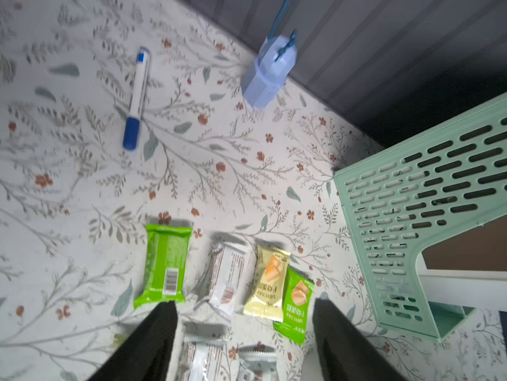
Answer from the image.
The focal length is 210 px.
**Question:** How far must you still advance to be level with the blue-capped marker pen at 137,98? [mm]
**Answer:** 237

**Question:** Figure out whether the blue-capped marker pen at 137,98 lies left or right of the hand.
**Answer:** left

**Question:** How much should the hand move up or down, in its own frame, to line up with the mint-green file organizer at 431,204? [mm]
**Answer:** down by 54

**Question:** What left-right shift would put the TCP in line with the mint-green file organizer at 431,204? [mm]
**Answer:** right by 249

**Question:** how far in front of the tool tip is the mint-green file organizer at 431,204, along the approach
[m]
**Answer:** 0.179

